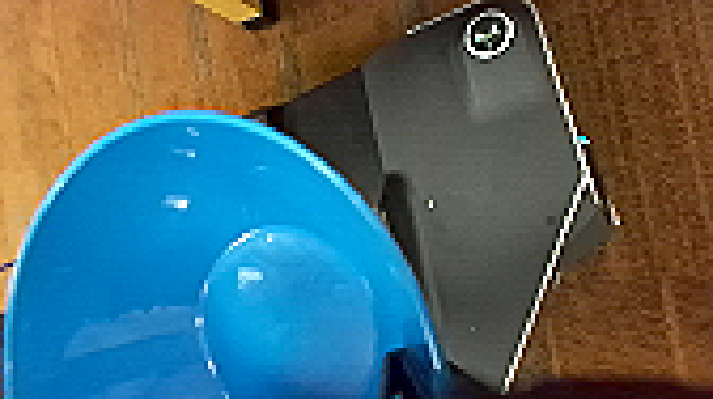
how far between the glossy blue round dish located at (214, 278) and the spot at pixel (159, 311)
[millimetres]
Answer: Roughly 29 mm
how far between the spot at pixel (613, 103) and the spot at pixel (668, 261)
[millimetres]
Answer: Roughly 264 mm
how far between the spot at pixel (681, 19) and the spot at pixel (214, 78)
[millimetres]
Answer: Roughly 1002 mm
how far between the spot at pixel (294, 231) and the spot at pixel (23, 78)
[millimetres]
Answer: Roughly 2014 mm
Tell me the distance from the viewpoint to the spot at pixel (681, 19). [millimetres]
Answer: Roughly 575 mm
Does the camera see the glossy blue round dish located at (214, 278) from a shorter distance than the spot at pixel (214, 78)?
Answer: Yes
